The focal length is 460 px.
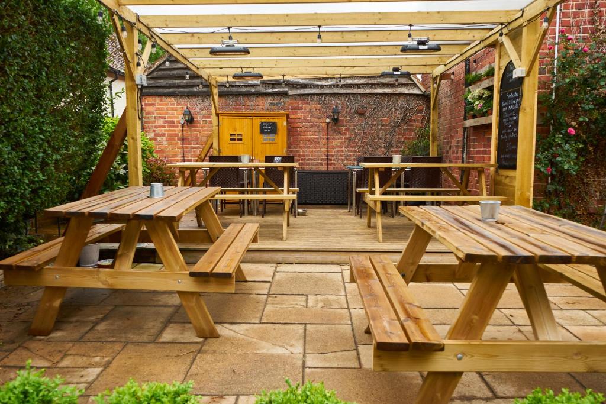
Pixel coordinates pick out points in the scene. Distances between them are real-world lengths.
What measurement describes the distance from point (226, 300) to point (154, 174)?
18.5 feet

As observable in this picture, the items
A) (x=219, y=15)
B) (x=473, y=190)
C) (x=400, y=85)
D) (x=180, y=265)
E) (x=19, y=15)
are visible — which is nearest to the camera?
(x=180, y=265)

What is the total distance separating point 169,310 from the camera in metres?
3.00

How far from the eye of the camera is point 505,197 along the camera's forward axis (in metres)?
4.66

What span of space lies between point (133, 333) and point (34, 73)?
2.22 m

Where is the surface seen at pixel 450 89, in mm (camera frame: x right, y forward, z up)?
(2278, 7074, 1735)

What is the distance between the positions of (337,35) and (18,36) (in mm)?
3310

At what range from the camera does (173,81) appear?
8.56 m

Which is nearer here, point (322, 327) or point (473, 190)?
point (322, 327)

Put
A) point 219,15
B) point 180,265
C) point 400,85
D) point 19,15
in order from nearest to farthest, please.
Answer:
point 180,265
point 19,15
point 219,15
point 400,85

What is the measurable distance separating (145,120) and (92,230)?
225 inches

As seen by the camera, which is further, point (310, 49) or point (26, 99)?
point (310, 49)

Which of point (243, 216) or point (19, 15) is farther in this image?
point (243, 216)

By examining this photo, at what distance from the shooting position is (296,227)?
17.7 feet

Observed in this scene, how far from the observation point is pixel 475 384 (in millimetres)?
2049

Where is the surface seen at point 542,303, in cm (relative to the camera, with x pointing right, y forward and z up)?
(108, 206, -46)

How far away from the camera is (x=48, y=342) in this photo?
8.11 feet

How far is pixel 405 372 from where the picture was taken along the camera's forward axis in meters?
2.19

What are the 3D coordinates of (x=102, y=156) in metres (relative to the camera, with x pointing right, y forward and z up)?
(-2.14, 4.90, 0.49)

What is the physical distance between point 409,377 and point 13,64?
129 inches

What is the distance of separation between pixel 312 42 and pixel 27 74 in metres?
3.14

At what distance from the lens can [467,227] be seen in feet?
7.06

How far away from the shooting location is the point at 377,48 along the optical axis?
6082mm
